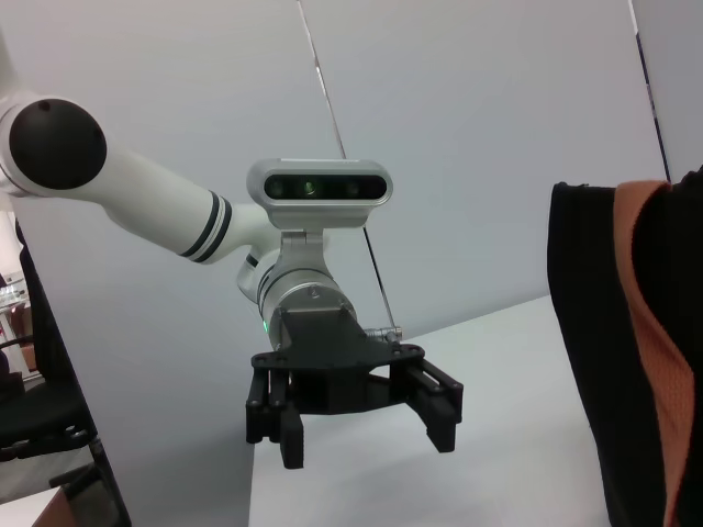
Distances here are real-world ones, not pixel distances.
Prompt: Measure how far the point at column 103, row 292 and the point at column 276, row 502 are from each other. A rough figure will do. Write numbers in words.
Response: four hundred thirty-five millimetres

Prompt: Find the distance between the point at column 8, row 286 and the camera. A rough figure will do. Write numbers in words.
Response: four thousand four hundred fourteen millimetres

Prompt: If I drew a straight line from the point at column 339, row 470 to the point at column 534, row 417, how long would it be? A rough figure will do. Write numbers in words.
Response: one hundred sixty-eight millimetres

